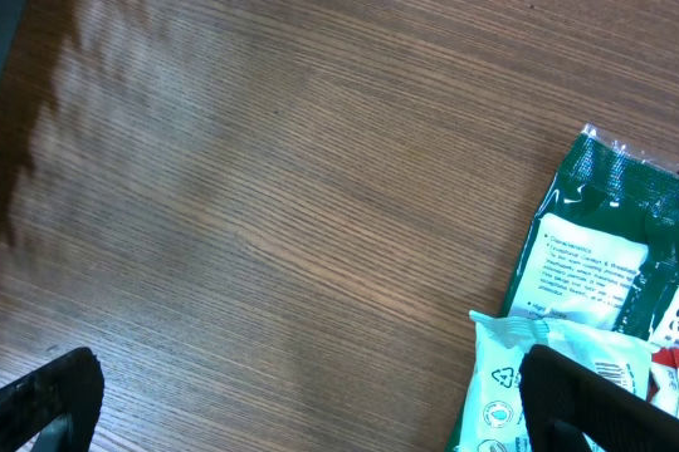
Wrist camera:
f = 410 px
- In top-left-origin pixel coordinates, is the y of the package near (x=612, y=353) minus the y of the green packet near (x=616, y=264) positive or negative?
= positive
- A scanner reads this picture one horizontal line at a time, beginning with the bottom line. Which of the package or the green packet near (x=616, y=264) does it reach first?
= the package
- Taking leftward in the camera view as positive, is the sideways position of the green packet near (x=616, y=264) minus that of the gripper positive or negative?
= negative
